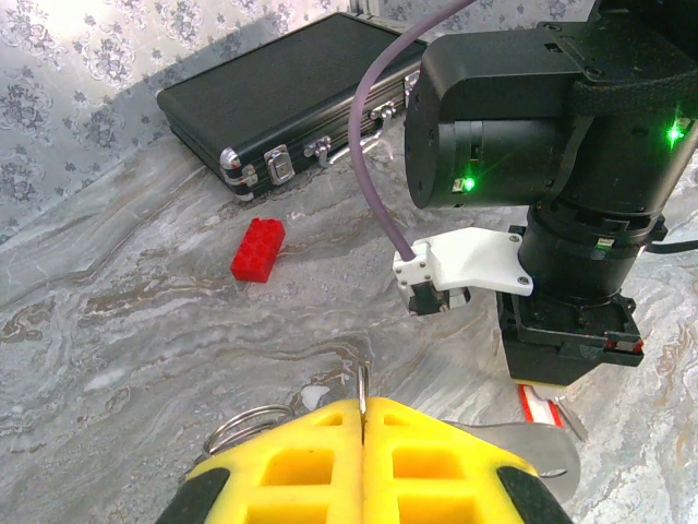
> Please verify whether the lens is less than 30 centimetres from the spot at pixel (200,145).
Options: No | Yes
No
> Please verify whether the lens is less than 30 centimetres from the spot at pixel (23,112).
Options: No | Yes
No
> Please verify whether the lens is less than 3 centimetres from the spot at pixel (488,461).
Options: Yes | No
No
